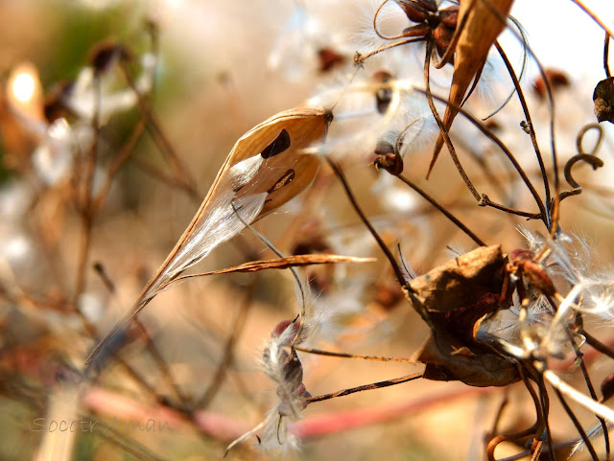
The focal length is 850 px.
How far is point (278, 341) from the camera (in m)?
0.144
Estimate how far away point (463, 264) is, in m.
0.132
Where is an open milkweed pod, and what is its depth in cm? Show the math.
Location: (244, 192)
Opposite edges: (86, 362), (322, 109)
Span in pixels = √((322 - 86)² + (362 - 109)²) = 346 px
True span ≈ 5.9 cm
Distance = focal length × true span / span in pixels = 850 × 5.9 / 346 = 14.5 cm
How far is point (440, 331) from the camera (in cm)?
13.3
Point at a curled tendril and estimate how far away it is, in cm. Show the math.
Location: (582, 158)
Opposite edges: (561, 199), (597, 124)
Span in pixels = √((597 - 561)² + (199 - 124)²) = 83 px
True span ≈ 1.4 cm
Distance = focal length × true span / span in pixels = 850 × 1.4 / 83 = 14.3 cm
